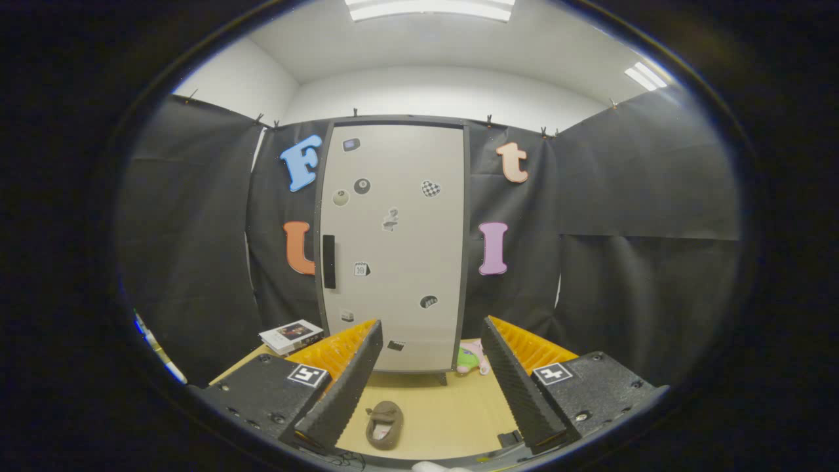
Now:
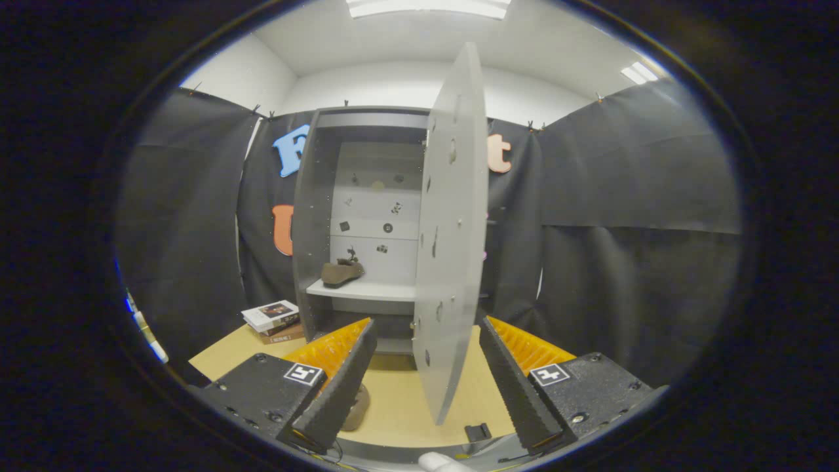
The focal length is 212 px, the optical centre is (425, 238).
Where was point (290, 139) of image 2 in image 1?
[297, 150]
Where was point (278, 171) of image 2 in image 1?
[288, 185]
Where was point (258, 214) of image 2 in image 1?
[269, 231]
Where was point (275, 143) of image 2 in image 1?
[282, 155]
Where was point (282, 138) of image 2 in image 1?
[289, 150]
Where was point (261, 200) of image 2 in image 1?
[271, 217]
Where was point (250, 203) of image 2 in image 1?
[257, 217]
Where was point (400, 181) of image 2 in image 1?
hidden
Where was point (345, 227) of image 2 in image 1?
hidden
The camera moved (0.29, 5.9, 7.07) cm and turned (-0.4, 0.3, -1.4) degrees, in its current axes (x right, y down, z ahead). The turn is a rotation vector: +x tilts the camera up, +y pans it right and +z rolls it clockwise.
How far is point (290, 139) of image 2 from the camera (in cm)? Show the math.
Match in image 1: (297, 150)
Lens distortion: too large to triangulate
Depth ≈ 95.5 cm
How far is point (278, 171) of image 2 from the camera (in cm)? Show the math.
Match in image 1: (288, 185)
Lens distortion: too large to triangulate
Depth ≈ 95.9 cm
